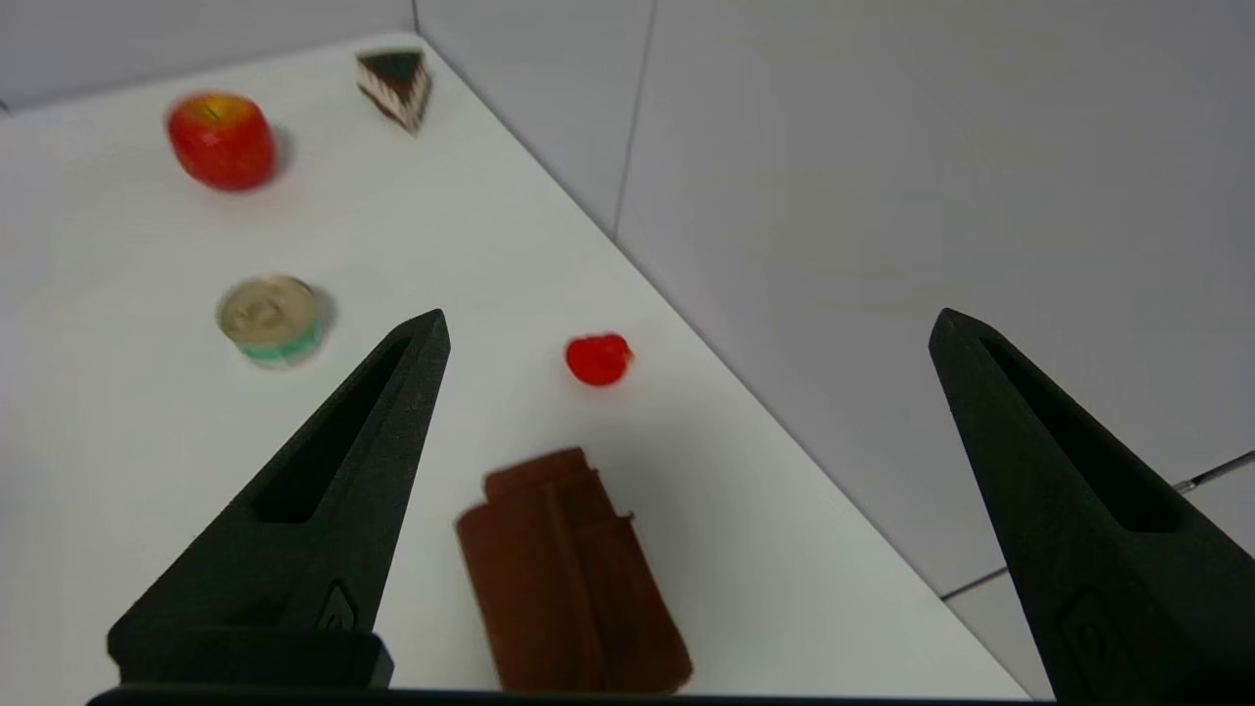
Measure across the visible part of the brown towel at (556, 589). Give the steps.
Physical size ≈ 10.1 cm
Edge pixels: (481, 613), (646, 562)
Size in pixels = √((646 - 481)² + (613 - 562)²) = 173 px
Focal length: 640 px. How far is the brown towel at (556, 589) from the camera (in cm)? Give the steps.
Depth = focal length × physical size / size in pixels = 640 × 10.1 / 173 = 37.4 cm
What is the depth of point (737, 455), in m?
0.49
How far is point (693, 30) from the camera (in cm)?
41.3
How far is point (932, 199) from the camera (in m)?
0.33
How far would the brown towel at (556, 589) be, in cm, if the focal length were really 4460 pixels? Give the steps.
Depth = focal length × physical size / size in pixels = 4460 × 10.1 / 173 = 260.4 cm
